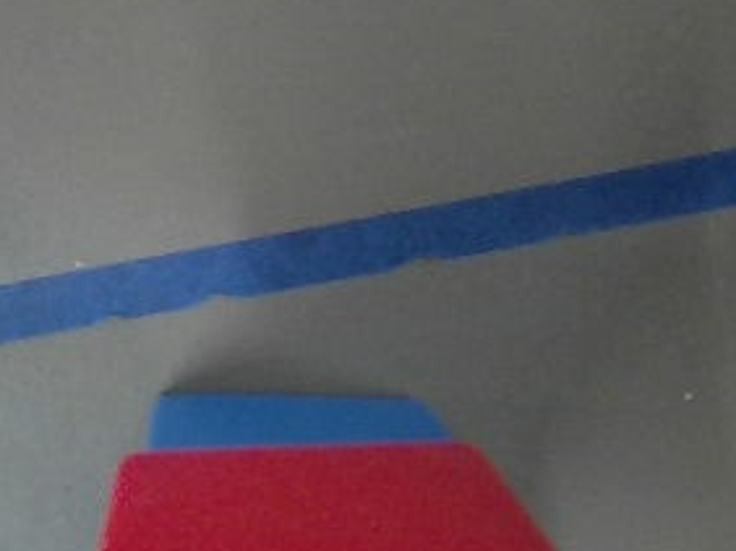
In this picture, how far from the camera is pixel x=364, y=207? 8.3 inches.
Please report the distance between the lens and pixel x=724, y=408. 8.8 inches.
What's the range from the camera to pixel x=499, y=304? 8.5 inches.
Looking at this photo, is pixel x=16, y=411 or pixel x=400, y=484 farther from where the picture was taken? Pixel x=16, y=411.
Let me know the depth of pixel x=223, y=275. 8.2 inches.
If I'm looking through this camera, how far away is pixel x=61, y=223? 8.0 inches.
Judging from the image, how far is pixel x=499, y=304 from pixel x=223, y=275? 1.9 inches.
